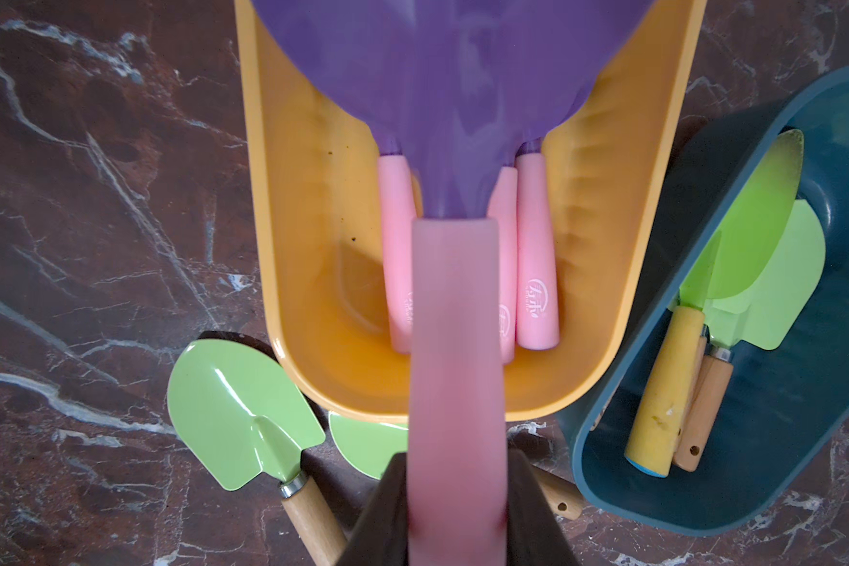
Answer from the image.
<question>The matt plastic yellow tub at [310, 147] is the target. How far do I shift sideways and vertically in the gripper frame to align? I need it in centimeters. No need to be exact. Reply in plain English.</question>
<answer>Move the gripper 7 cm to the left and 7 cm up.</answer>
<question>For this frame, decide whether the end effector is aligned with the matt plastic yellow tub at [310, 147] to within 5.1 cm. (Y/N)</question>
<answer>N</answer>
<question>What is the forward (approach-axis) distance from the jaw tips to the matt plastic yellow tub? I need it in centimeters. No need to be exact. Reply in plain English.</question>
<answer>That'd be 10 cm.</answer>
